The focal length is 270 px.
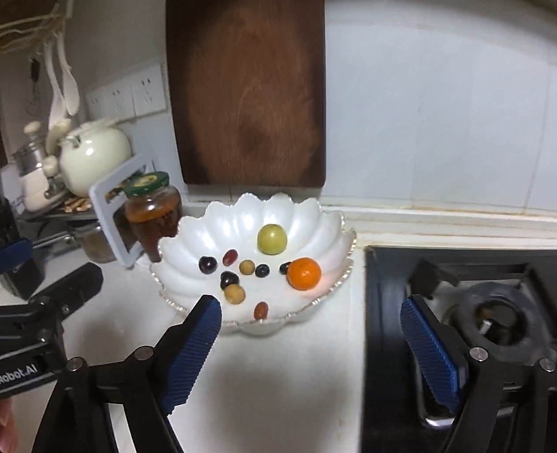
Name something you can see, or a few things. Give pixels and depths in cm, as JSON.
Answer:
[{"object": "stove burner", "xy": [500, 315], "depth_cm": 21.1}]

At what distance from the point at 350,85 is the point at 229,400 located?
0.444 meters

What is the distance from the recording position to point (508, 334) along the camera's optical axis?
19.7 cm

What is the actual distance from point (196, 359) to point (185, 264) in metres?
0.332

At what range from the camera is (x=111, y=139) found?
0.416 meters

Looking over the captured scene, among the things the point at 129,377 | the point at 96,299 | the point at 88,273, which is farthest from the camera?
the point at 96,299

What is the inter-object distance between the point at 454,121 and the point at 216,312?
428mm

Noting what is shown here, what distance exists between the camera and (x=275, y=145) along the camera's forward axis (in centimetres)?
41.0

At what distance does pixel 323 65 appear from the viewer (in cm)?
32.7

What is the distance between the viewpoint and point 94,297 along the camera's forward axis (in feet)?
1.275

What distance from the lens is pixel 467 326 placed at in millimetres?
219

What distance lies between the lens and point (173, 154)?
0.504 meters

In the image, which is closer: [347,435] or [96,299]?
[347,435]

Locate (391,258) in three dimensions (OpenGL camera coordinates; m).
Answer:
(0.175, -0.051, -0.396)

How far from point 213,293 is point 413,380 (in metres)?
0.282

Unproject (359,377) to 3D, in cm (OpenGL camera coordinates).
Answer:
(8.3, -16.3, -24.9)

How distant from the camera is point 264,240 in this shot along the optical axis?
1.384 feet
